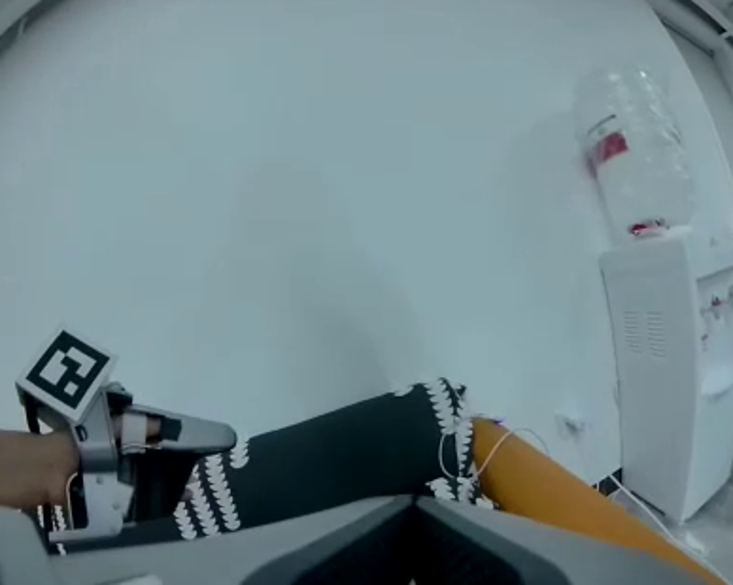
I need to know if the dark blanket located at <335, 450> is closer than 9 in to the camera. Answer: Nope.
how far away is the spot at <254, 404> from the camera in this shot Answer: 23.8 in.
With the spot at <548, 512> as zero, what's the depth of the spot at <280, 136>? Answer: 16.5 in.
